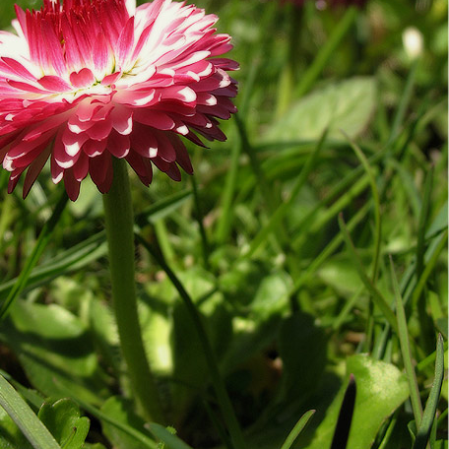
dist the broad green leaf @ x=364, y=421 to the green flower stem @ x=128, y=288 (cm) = 4
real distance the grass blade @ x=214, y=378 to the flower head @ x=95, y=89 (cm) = 5
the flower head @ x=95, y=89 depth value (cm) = 12
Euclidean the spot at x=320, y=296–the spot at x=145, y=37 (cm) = 7
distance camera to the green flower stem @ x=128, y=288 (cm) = 13
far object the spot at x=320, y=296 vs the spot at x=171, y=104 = spot at x=320, y=296
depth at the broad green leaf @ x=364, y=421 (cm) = 13
